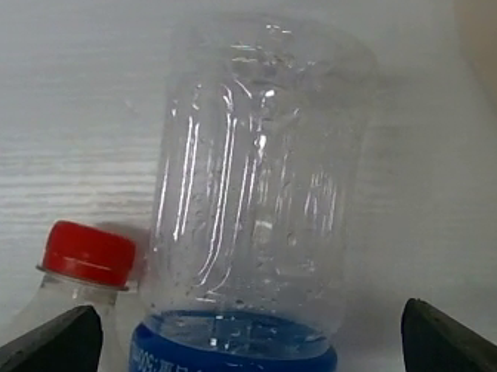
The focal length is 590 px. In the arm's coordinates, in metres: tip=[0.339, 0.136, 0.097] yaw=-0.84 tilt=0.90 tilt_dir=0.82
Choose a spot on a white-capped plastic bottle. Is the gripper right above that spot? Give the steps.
White-capped plastic bottle: pixel (232, 357)
Spot straight below the gripper: (279, 299)
Offset right in the picture: about -0.007 m
Offset up in the picture: about -0.012 m
Picture right, in the arm's axes = (cos(yaw), sin(yaw)) = (cos(-0.84), sin(-0.84)) = (0.667, -0.745)
Picture up, in the arm's axes = (-sin(yaw), cos(yaw)) = (0.745, 0.667)
Move = offset right * picture right + offset up * picture up = -0.007 * (0.667, -0.745) + (-0.012) * (0.745, 0.667) = (-0.014, -0.003) m
Goal = tip + move = (0.339, 0.136) + (-0.014, -0.003) = (0.325, 0.133) m
Distance to move = sqrt((-0.014)^2 + (-0.003)^2) = 0.014 m
Lined up (within 0.02 m)? 0.014 < 0.02, so yes
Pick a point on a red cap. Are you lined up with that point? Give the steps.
Red cap: pixel (82, 253)
Spot straight below the gripper: (279, 299)
Offset right in the picture: about -0.064 m
Offset up in the picture: about 0.018 m
Picture right, in the arm's axes = (cos(yaw), sin(yaw)) = (cos(-0.84), sin(-0.84)) = (0.667, -0.745)
Picture up, in the arm's axes = (-sin(yaw), cos(yaw)) = (0.745, 0.667)
Move = offset right * picture right + offset up * picture up = -0.064 * (0.667, -0.745) + 0.018 * (0.745, 0.667) = (-0.029, 0.060) m
Goal = tip + move = (0.339, 0.136) + (-0.029, 0.060) = (0.310, 0.196) m
Distance to move = sqrt((-0.029)^2 + 0.060^2) = 0.067 m
Lined up (within 0.02 m)? 0.067 >= 0.02, so no
